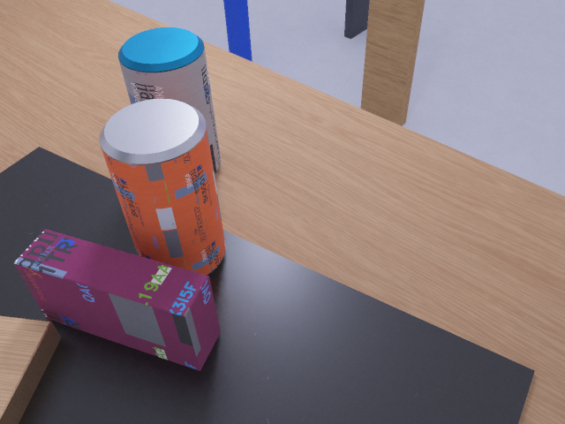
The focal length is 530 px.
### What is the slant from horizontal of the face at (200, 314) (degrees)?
90

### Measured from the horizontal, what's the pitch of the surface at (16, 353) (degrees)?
0

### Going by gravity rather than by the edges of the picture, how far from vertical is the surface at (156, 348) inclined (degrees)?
0

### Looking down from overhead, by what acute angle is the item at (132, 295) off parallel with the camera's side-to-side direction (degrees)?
20

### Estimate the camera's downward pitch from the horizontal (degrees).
45

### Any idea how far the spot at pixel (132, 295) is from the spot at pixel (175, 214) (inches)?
2

